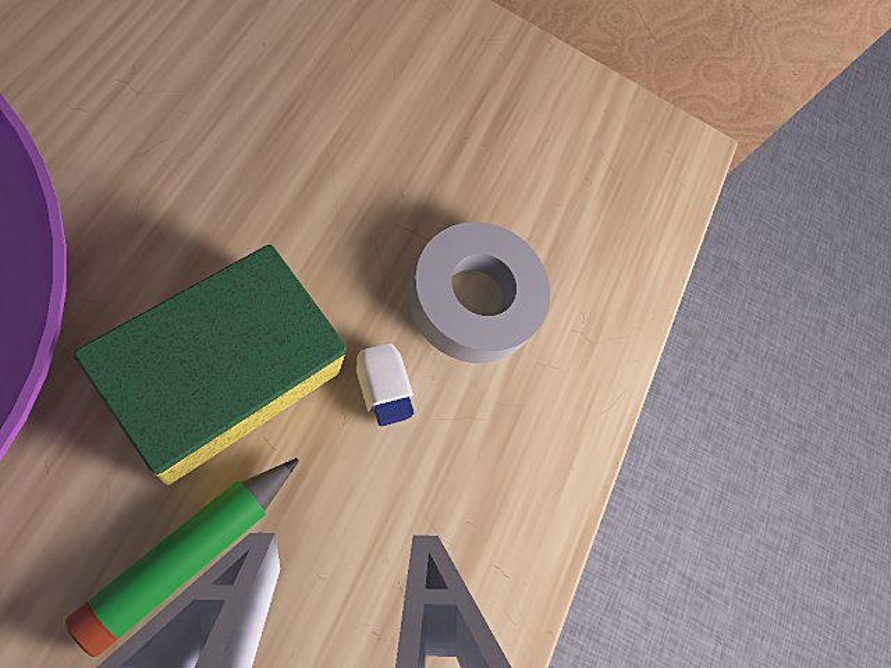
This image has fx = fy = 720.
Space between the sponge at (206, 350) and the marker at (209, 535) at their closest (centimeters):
1.5
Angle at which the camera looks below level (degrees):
66
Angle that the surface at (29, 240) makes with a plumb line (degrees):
58
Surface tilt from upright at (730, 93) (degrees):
0
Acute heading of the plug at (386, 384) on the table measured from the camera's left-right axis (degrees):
72
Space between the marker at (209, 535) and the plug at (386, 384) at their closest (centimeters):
3.7
